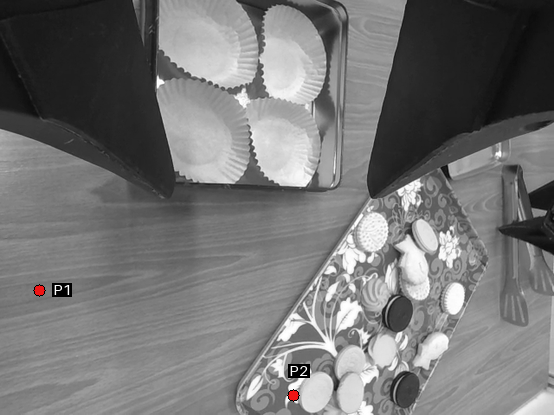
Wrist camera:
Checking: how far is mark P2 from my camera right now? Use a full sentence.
By my estimate, mark P2 is 357 millimetres from the camera.
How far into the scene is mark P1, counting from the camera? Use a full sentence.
The range from the camera to mark P1 is 240 millimetres.
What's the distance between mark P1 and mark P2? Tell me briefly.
Straight-line distance, mark P1 to mark P2: 263 millimetres.
